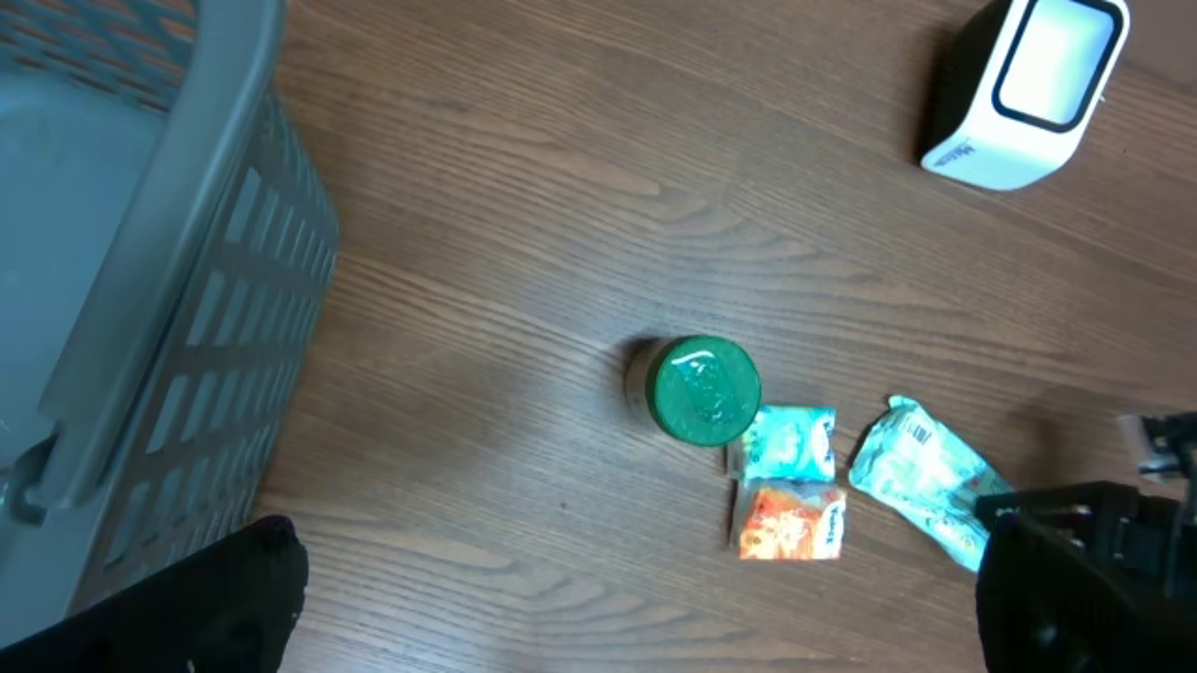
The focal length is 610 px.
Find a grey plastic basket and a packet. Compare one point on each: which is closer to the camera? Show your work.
Grey plastic basket: pixel (169, 221), depth ≈ 13.3 cm
Packet: pixel (921, 470), depth ≈ 44.0 cm
Depths: 13.3 < 44.0
Closer: grey plastic basket
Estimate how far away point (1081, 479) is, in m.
0.488
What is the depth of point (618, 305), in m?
0.433
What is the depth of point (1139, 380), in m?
0.500
